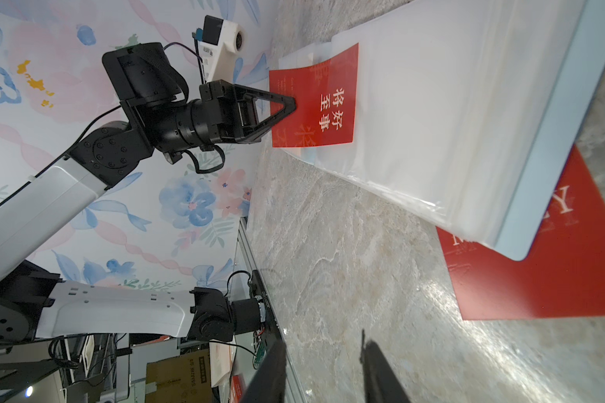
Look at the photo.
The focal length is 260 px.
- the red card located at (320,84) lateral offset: left: 0.014 m
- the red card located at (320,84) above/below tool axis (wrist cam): up: 0.068 m
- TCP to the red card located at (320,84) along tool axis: 0.290 m
